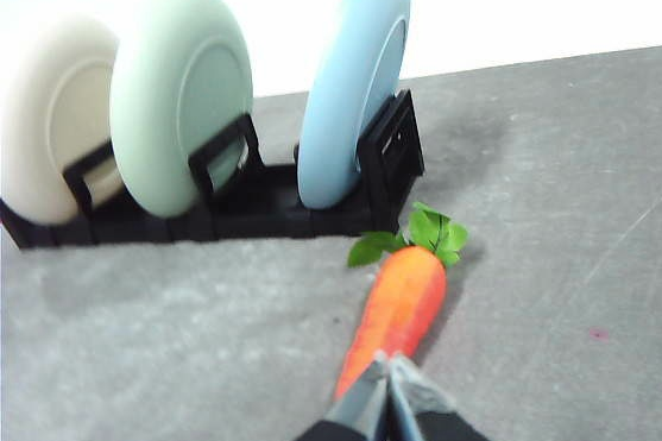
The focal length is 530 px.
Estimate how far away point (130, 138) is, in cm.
38.1
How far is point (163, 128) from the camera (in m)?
0.396
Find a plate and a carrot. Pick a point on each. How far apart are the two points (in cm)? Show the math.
Plate: at (181, 87), depth ≈ 40.1 cm
Carrot: at (405, 301), depth ≈ 30.2 cm
Difference across the image ≈ 22.4 cm
Depth difference = 40.1 - 30.2 = 9.9 cm
Distance = √(difference across the image² + depth difference²) = √(22.4² + 9.9²) = 24.5 cm
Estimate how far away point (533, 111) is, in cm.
57.1
